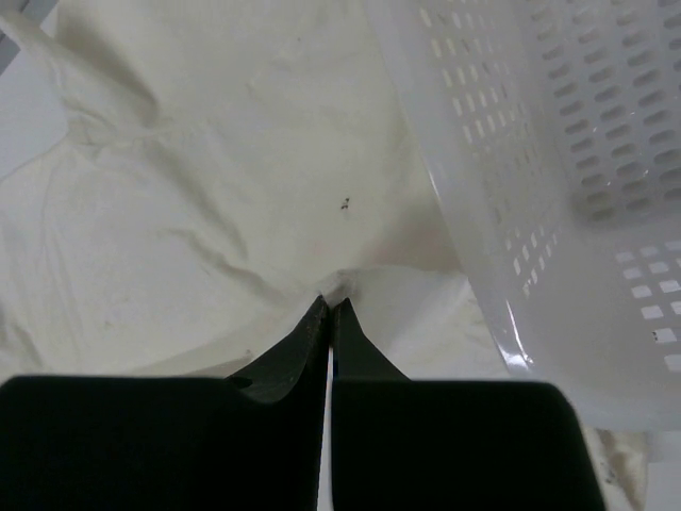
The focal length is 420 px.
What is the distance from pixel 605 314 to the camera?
0.171 meters

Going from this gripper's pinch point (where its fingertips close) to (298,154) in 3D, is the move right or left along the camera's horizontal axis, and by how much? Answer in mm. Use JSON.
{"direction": "left", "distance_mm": 27}

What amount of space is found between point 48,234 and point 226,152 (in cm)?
22.7

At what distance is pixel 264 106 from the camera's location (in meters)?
0.267

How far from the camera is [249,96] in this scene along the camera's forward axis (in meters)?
0.268

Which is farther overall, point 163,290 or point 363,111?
point 163,290

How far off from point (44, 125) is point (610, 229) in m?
0.421

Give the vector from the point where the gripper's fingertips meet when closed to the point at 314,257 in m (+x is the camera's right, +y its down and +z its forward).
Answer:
(-0.019, -0.016, 0.139)

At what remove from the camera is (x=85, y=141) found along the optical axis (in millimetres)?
331

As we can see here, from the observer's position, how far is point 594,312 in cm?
17.2

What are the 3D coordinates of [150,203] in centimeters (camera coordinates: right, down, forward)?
(-15.8, -3.8, 32.8)

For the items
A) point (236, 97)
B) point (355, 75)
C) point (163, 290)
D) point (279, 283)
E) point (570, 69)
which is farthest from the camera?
point (163, 290)

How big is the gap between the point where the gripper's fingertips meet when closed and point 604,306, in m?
0.117

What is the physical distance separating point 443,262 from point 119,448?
238 millimetres

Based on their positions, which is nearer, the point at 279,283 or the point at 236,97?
the point at 236,97

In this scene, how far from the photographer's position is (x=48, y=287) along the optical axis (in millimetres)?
414

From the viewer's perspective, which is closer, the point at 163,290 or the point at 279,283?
the point at 279,283

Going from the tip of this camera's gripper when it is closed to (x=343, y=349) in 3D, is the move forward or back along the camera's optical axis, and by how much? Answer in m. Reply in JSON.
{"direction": "back", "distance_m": 0.052}

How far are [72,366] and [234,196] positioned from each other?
0.307 meters

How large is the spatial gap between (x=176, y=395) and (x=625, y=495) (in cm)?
32.0

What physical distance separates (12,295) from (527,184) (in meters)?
0.515

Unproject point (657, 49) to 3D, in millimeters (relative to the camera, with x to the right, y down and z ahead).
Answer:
(138, -91, 186)

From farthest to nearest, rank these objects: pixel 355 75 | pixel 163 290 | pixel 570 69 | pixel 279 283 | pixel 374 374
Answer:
pixel 163 290 > pixel 279 283 > pixel 355 75 > pixel 570 69 > pixel 374 374

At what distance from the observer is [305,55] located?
24.8 centimetres

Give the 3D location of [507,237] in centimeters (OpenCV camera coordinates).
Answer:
(6.0, -0.6, 15.8)

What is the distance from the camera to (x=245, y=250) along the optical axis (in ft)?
1.008

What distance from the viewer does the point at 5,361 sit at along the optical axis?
0.491 metres
